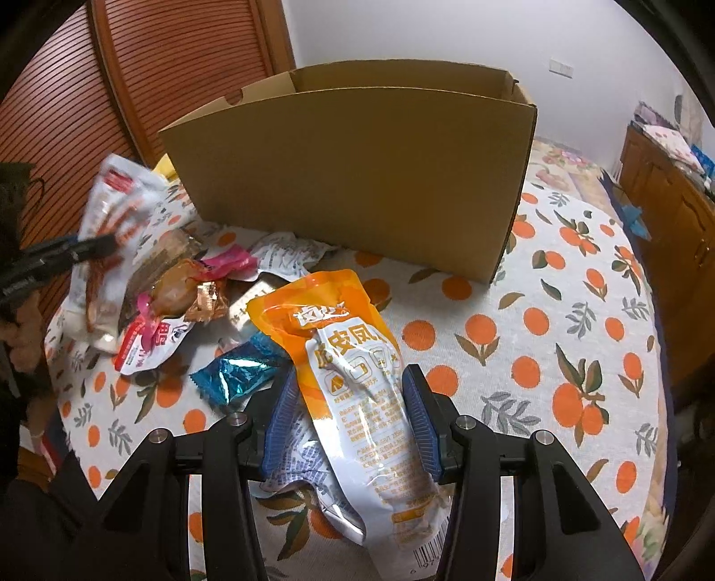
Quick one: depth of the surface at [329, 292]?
about 13.6 centimetres
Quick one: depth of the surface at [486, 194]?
about 12.3 centimetres
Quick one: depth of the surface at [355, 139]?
about 13.1 centimetres
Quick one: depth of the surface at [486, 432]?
about 6.8 centimetres
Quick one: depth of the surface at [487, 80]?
about 21.3 centimetres
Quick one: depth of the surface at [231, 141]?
about 16.4 centimetres
